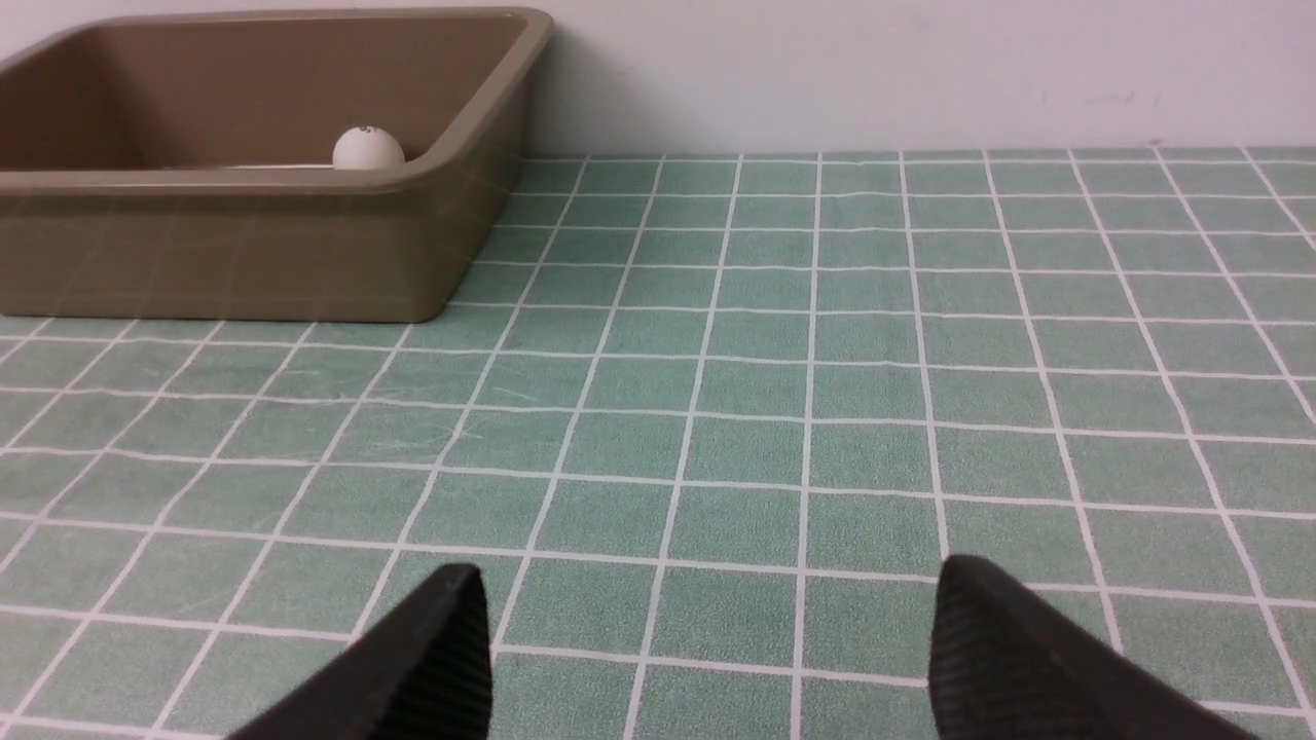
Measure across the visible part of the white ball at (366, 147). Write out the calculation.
Actual size ≈ 3.6 cm
Edges: (334, 147), (400, 147)
Apparent size = 400 − 334 = 66 px
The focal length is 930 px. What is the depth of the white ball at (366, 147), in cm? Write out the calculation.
Depth = focal length × actual size / apparent size = 930 × 3.6 / 66 = 50.7 cm
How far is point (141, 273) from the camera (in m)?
0.442
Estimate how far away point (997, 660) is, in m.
0.097
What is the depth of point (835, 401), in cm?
38.6
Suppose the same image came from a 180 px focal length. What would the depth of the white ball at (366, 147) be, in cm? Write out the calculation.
Depth = focal length × actual size / apparent size = 180 × 3.6 / 66 = 9.8 cm
